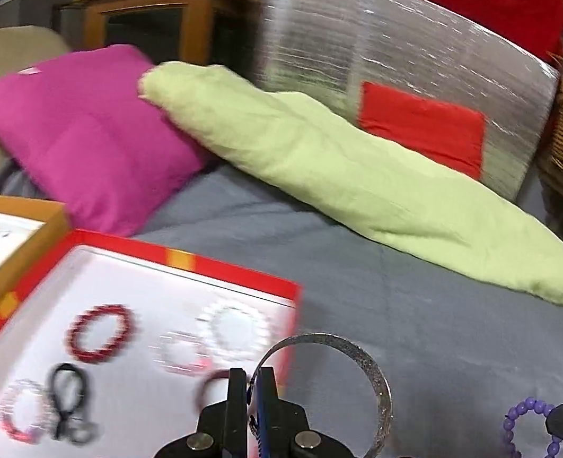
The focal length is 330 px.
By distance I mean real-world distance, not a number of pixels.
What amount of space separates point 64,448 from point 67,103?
0.435 m

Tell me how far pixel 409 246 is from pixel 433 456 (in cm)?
32.3

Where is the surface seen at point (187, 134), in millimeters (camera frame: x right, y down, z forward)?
(-140, -151, 478)

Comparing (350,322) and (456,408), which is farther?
(350,322)

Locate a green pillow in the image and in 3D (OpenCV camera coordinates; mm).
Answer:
(352,168), at (101, -88, 455)

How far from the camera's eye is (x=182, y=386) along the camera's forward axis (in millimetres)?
217

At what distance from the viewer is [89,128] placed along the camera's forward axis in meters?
0.373

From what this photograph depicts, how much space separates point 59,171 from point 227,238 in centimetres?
23.9

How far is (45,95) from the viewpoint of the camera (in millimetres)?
358

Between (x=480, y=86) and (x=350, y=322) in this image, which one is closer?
(x=350, y=322)

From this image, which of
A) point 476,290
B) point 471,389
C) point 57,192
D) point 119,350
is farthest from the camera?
point 476,290

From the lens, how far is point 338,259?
1.371 feet

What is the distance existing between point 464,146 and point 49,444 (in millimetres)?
1094

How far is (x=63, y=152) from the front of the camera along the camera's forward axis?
13.70 inches

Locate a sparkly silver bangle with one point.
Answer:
(373, 380)

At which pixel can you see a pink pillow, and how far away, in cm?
[87, 136], 36.8 cm

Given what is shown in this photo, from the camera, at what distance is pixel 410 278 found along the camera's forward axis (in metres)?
0.420

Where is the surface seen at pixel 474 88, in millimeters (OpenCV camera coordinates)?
(613, -473, 837)

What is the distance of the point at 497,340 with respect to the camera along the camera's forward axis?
0.346 meters

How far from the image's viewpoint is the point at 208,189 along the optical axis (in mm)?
485

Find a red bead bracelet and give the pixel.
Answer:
(103, 335)

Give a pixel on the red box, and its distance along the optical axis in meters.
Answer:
[246,277], 0.311 meters
